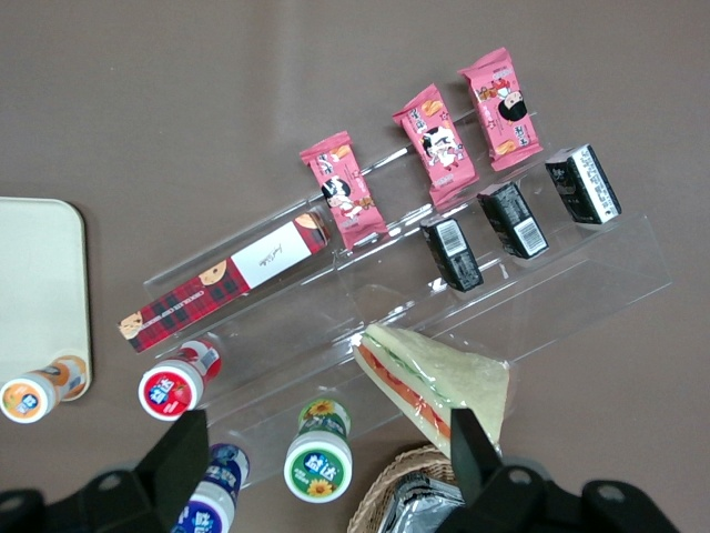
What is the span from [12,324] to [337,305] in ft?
1.415

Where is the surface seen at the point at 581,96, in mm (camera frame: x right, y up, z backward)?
(274, 211, -523)

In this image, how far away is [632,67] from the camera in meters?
0.519

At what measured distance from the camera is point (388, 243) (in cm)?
54.4

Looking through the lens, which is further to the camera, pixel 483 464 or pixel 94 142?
pixel 94 142

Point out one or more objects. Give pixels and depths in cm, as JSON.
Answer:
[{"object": "green-lidded bottle", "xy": [320, 453], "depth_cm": 33.9}]

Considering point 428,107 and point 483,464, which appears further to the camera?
point 428,107

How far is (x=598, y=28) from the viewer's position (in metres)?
0.513

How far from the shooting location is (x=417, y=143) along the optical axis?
464mm

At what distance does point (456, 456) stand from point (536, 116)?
1.647 feet

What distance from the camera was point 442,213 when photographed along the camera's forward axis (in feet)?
1.620

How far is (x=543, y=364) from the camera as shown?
573mm

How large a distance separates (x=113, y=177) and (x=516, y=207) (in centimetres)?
48.1

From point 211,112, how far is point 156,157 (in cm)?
8.9

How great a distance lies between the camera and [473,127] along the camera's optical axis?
521 millimetres

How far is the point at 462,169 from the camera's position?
468mm

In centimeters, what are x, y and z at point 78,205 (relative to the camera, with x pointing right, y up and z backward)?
(-36.0, 7.8, -54.1)

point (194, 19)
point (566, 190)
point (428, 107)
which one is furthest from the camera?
point (194, 19)
